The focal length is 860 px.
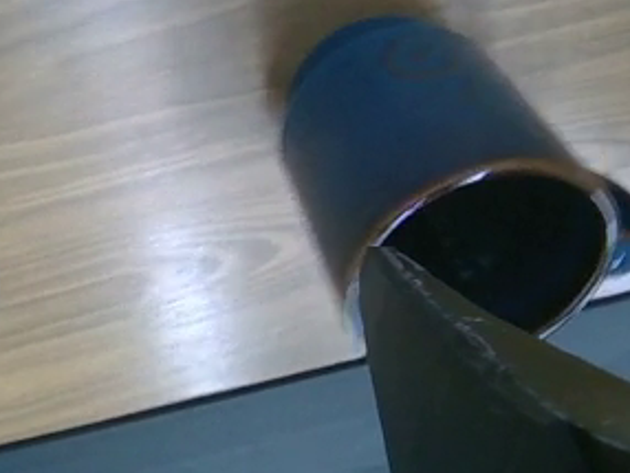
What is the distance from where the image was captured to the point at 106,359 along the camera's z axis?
12.01 inches

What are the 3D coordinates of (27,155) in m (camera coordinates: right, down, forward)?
(-0.084, -0.024, 0.240)

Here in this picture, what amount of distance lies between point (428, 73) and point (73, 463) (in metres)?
0.220

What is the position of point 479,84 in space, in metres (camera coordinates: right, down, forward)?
(0.038, -0.036, 0.206)

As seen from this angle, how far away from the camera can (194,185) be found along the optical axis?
0.865 feet

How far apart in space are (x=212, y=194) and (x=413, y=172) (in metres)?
0.099

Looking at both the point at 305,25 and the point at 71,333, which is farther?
the point at 71,333

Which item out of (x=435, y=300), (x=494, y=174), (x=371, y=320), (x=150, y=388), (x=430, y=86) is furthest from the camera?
(x=150, y=388)

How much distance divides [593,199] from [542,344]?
9.7 cm

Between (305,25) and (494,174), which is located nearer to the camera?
(494,174)

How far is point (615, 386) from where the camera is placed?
9.4 centimetres

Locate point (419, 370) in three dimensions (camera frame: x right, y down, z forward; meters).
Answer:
(0.013, 0.017, 0.119)

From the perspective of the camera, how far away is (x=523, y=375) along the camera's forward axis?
9.5 cm

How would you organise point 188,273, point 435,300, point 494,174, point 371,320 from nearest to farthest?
1. point 435,300
2. point 371,320
3. point 494,174
4. point 188,273

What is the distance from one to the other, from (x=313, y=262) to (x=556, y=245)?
100 millimetres

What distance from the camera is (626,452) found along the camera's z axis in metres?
0.068

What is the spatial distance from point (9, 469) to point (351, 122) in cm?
21.4

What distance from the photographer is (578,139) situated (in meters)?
0.295

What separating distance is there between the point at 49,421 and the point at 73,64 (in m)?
0.155

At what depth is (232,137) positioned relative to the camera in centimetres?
25.5

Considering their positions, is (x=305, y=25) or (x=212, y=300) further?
(x=212, y=300)

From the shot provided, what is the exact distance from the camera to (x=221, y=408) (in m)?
0.337

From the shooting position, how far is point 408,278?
5.09 inches
